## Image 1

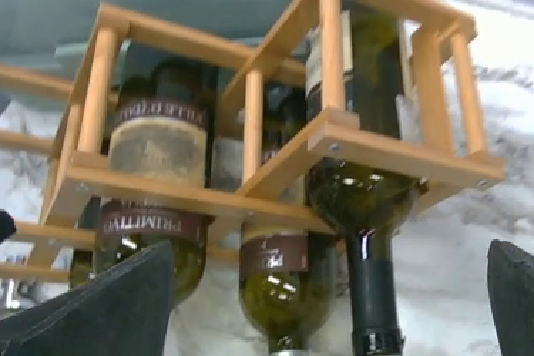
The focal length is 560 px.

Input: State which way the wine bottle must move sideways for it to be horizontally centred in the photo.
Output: right
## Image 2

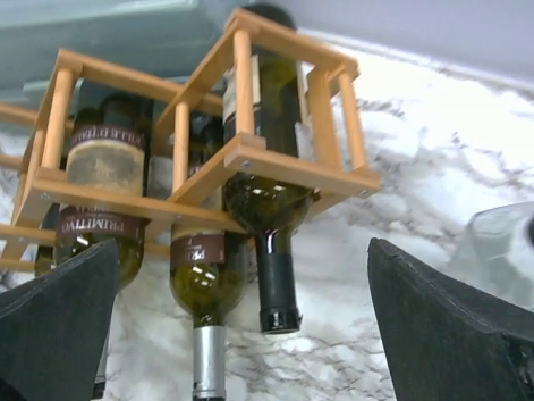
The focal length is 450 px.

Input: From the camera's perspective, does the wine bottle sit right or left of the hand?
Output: left
